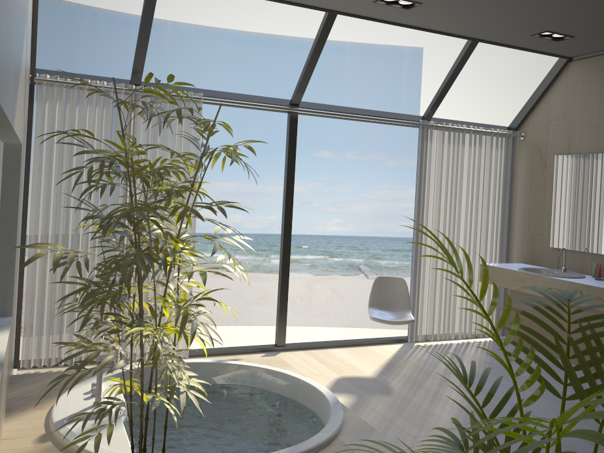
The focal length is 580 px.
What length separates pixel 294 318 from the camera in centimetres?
1585

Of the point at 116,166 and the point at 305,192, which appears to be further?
the point at 305,192

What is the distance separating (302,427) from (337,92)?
1315 centimetres

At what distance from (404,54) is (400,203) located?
4114 mm

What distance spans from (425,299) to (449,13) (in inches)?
103

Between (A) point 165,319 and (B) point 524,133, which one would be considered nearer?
(A) point 165,319

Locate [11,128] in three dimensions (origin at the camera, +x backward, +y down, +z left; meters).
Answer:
(-2.14, -0.37, 1.10)

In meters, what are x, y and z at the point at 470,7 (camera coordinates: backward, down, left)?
(-4.03, -1.56, -1.20)

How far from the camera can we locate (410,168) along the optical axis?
16.0m

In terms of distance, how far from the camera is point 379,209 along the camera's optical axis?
52.4 ft

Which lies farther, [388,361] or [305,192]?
[305,192]

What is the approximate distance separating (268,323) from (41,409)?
1267 centimetres

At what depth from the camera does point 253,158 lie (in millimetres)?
15300

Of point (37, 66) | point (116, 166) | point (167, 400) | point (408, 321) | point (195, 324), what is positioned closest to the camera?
point (195, 324)

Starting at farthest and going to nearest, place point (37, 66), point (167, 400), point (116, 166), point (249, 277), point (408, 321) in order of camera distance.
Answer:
point (249, 277), point (37, 66), point (408, 321), point (167, 400), point (116, 166)

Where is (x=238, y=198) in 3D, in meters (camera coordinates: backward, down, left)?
(-15.30, -0.76, 1.68)

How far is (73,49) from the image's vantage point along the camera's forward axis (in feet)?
43.8

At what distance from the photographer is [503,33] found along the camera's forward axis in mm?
4632

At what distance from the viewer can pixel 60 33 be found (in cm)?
1315

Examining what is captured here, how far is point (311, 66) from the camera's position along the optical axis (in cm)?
462

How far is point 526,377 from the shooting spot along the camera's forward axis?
4.68m

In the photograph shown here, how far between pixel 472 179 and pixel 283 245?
79.6 inches

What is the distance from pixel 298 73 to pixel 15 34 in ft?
45.8
